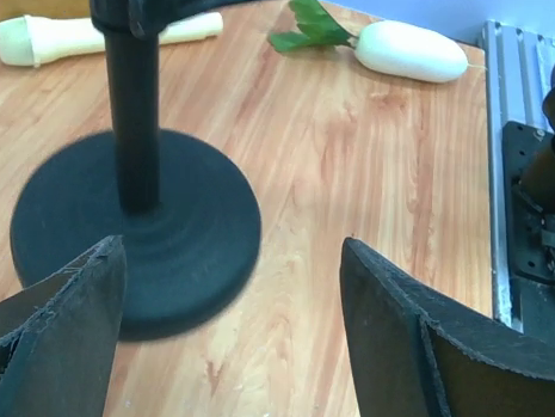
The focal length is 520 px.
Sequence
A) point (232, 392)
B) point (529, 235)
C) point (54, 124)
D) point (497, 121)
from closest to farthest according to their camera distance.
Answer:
point (232, 392) → point (54, 124) → point (529, 235) → point (497, 121)

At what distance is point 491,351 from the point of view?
3.02 inches

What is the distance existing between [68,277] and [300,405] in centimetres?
29.0

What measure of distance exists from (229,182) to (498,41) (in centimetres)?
59.2

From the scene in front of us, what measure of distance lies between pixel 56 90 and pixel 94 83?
38 millimetres

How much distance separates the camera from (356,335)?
0.13 meters

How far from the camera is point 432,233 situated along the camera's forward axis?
478 millimetres

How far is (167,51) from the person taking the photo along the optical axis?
54.8cm

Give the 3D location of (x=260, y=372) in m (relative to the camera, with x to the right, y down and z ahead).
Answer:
(-0.013, 0.115, 0.369)

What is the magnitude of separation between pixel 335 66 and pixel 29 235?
0.46 metres

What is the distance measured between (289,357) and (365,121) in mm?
275

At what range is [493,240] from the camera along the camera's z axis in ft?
1.61

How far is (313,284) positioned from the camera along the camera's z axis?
0.42 m

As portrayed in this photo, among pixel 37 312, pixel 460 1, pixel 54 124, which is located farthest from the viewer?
pixel 460 1

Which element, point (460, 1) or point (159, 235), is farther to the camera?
point (460, 1)

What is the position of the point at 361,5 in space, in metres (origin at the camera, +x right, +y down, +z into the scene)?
(0.118, -0.291, 0.737)

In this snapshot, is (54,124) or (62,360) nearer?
(62,360)

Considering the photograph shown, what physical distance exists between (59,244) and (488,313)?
360 millimetres

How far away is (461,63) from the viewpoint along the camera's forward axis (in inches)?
23.36

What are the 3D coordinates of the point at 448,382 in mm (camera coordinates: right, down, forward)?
(24, 25, 77)

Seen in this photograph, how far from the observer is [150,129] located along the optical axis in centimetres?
18.1

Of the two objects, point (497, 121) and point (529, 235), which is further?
point (497, 121)

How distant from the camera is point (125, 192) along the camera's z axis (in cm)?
20.5
